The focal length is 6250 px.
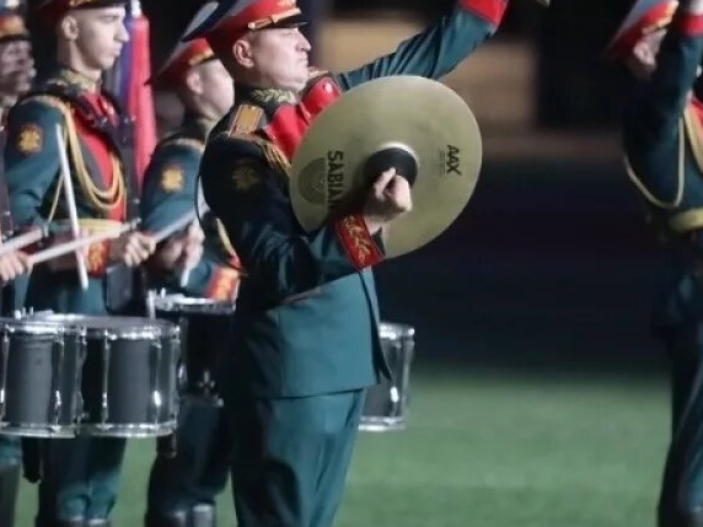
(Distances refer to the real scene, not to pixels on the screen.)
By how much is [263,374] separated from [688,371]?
4.92m

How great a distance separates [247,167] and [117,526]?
975 centimetres

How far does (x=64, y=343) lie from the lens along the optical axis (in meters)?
15.7

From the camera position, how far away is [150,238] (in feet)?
58.1

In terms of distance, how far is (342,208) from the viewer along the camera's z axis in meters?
13.6

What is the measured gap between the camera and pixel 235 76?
1453 centimetres

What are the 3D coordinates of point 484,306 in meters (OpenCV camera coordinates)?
(0.93, 0.30, 43.80)

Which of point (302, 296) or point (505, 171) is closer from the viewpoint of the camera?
point (302, 296)

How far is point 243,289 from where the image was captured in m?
14.4

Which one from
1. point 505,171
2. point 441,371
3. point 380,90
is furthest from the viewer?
point 505,171

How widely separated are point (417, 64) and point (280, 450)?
0.97 metres

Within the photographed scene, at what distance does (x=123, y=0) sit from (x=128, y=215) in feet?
2.75

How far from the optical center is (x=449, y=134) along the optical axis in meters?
13.5

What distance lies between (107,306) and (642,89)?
1875 mm

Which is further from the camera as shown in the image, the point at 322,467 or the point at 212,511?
the point at 212,511

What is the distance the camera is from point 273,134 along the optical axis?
46.6 ft

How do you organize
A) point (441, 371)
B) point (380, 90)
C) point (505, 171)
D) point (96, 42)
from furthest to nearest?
point (505, 171) → point (441, 371) → point (96, 42) → point (380, 90)

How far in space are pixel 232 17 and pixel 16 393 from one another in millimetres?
1640

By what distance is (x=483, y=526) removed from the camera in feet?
77.3

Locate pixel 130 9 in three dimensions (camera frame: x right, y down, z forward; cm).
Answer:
(-72, -83, 2042)

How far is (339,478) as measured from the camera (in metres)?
14.5

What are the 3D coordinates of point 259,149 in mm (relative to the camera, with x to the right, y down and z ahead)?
(-206, -257, 14051)
